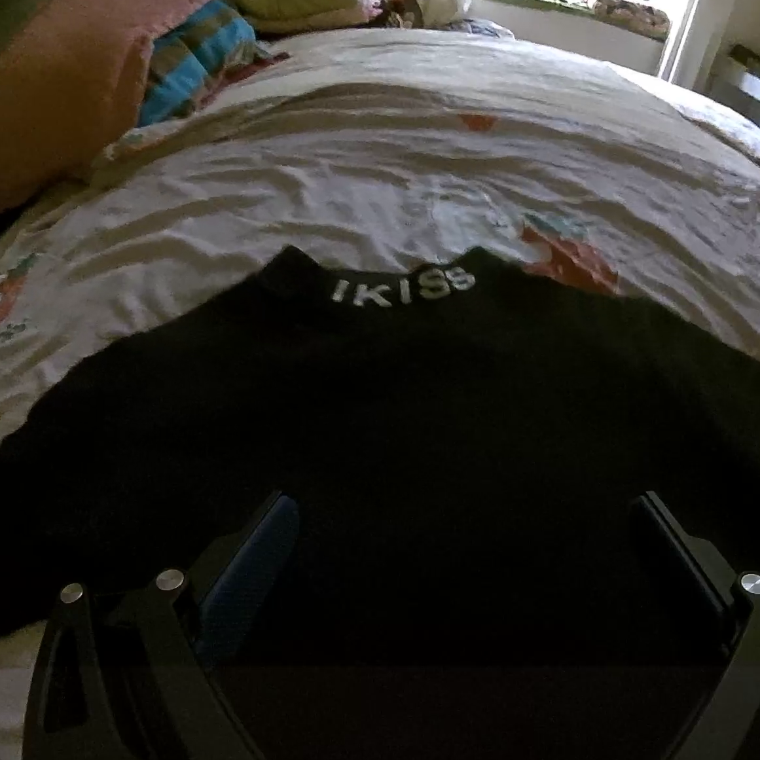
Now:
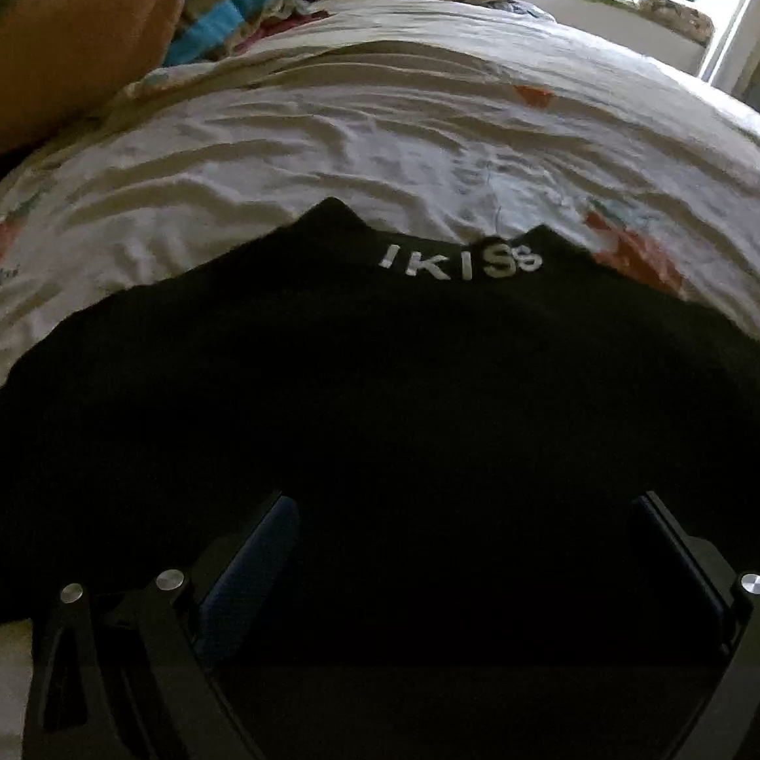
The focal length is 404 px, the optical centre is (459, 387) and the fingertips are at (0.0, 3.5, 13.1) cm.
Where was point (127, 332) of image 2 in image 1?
[130, 372]
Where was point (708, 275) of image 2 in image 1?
[644, 270]
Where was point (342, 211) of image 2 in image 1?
[298, 256]
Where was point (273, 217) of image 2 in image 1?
[245, 265]
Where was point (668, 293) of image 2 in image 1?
[600, 293]
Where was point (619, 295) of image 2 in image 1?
[549, 302]
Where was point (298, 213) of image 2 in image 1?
[265, 260]
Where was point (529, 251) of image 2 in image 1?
[463, 272]
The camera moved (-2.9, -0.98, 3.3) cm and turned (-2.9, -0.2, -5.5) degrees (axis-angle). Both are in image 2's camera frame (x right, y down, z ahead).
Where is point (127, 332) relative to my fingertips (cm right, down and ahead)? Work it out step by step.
Match in image 1: (130, 372)
Lens distortion: too large to triangulate
Depth by eye ≈ 15.1 cm
Right of the camera ≈ -16.8 cm
Down from the camera ≈ -2.8 cm
From the fingertips = (right, down, depth) - fingertips = (-16.8, -2.8, 15.1) - (0.0, 3.5, 13.1) = (-16.8, -6.3, 2.0) cm
Between the fingers? no
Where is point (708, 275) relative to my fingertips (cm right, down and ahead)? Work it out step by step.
Match in image 1: (644, 270)
Lens distortion: too large to triangulate
Depth by eye ≈ 26.3 cm
Right of the camera ≈ 19.4 cm
Down from the camera ≈ -8.7 cm
From the fingertips = (right, down, depth) - fingertips = (19.4, -8.7, 26.3) - (0.0, 3.5, 13.1) = (19.4, -12.2, 13.2) cm
Between the fingers? no
